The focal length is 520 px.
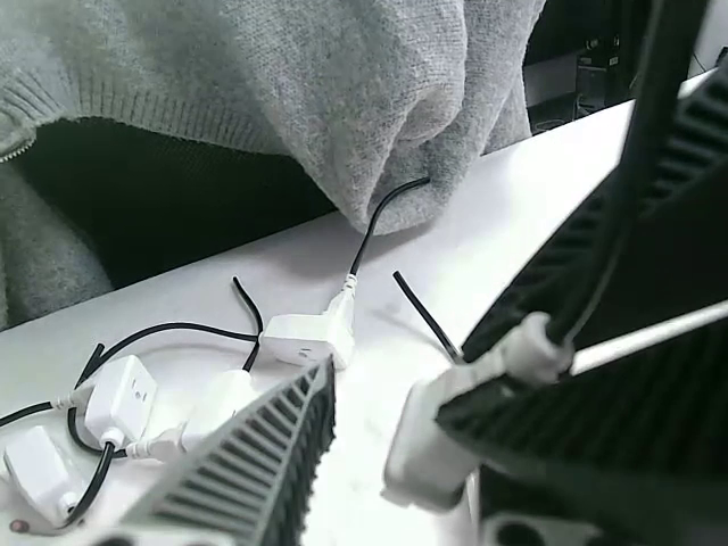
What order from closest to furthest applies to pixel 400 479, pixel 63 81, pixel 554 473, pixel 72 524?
pixel 554 473 → pixel 400 479 → pixel 72 524 → pixel 63 81

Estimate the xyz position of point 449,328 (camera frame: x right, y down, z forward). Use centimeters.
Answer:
(5.0, 3.2, 27.2)

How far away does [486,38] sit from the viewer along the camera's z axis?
30.4cm

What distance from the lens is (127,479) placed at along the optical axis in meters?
0.235

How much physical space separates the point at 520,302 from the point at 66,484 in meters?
0.228

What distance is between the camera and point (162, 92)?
1.153ft

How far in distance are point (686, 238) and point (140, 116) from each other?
35.9 centimetres

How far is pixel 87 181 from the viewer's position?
0.387 metres

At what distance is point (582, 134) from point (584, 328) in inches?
14.84

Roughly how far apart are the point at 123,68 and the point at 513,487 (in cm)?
35.3

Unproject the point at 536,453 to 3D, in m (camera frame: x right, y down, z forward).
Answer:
(0.021, 0.022, 0.060)

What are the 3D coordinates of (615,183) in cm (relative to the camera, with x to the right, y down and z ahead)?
(3.5, -1.1, 6.9)

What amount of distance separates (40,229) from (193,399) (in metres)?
0.207

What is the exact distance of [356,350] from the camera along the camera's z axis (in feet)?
0.886

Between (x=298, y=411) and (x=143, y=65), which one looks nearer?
(x=298, y=411)

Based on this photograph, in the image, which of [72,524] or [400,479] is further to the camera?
[72,524]

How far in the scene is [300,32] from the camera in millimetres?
306

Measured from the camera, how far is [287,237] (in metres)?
0.365

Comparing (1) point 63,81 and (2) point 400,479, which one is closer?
(2) point 400,479

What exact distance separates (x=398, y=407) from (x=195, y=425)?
0.301 feet

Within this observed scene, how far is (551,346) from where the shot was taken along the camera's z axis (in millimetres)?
70

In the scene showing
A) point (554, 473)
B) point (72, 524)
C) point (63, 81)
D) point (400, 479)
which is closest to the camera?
point (554, 473)

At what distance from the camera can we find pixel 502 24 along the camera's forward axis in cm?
30.2
